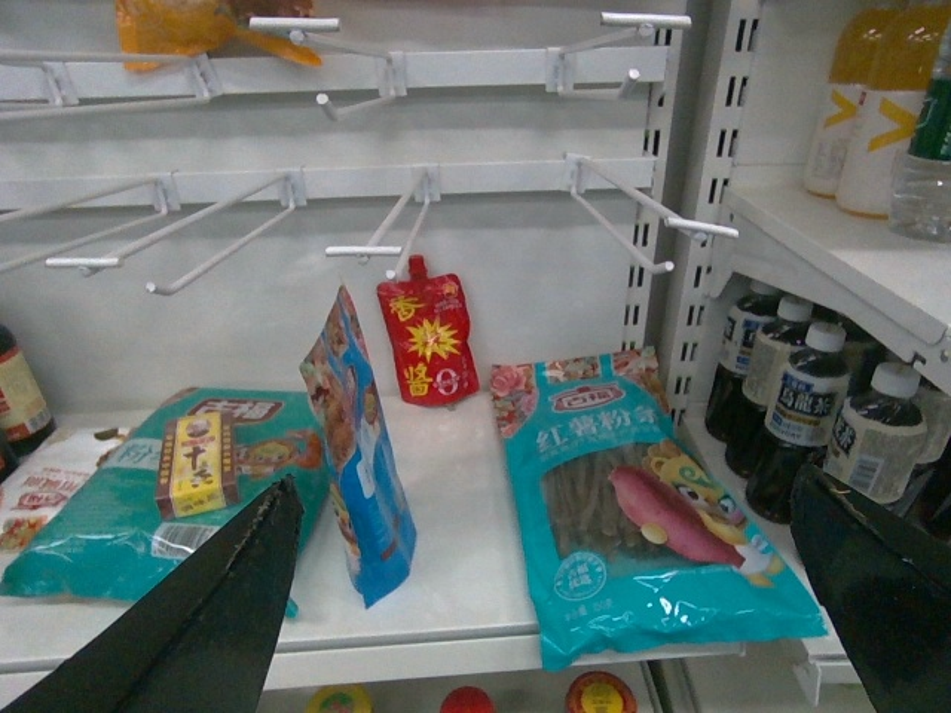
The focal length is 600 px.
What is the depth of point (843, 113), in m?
0.547
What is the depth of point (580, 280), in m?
0.691
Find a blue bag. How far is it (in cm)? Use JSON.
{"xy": [357, 446], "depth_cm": 40.5}
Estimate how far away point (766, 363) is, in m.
0.607
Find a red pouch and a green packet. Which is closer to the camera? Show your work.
Red pouch: at (428, 340), depth: about 68.9 cm
Green packet: at (112, 532), depth: about 45.8 cm
Comparison: 45.8 < 68.9
Closer to the camera: green packet
